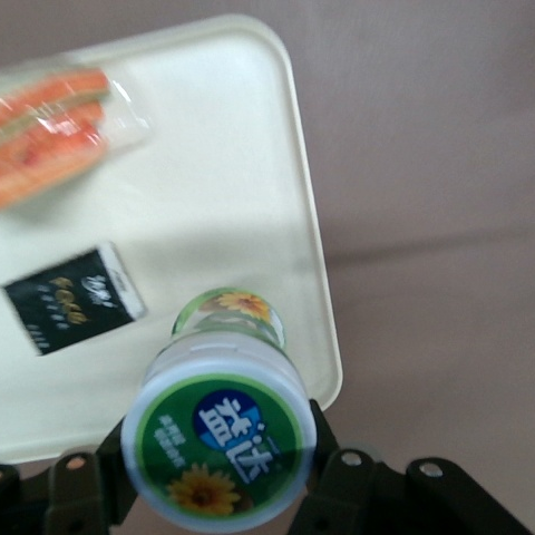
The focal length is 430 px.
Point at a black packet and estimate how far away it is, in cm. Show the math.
Location: (75, 297)
Edges: (21, 323), (124, 280)
Size in the image = sqrt((124 - 21)^2 + (323 - 280)^2) = 112 px
Actual size ≈ 7.4 cm
Depth = focal length * actual size / size in the image = 430 * 7.4 / 112 = 28.4 cm
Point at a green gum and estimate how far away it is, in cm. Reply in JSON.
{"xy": [217, 447], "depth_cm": 11.7}
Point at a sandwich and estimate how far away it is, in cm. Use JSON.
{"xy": [22, 135], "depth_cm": 20.7}
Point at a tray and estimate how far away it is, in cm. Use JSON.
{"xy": [230, 167], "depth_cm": 27.8}
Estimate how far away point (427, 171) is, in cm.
27.7
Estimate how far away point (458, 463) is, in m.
0.334
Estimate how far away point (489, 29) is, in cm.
25.4
